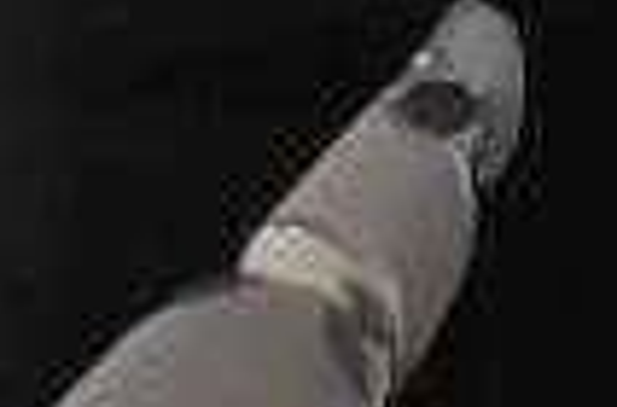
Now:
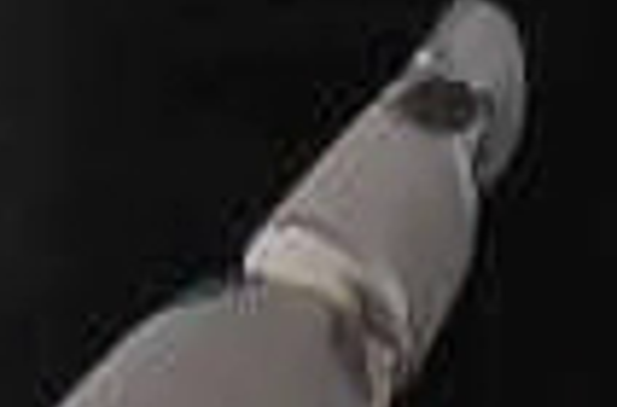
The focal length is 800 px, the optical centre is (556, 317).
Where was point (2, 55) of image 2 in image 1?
[1, 47]
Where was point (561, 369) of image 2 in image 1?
[559, 358]
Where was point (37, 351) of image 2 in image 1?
[37, 344]
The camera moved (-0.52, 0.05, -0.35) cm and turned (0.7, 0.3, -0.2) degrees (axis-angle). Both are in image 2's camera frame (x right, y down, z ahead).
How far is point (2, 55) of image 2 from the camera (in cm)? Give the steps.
Match in image 1: (1, 47)
Lens distortion: too large to triangulate
Estimated depth ≈ 106.4 cm
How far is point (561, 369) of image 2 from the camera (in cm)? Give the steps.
Match in image 1: (559, 358)
Lens distortion: too large to triangulate
Estimated depth ≈ 66.4 cm
